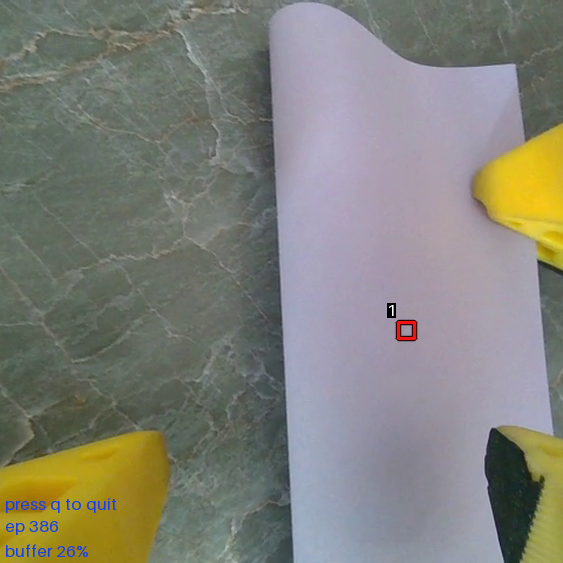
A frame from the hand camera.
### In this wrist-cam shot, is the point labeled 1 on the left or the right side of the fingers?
right

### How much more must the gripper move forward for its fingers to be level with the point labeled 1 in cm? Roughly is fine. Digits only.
5

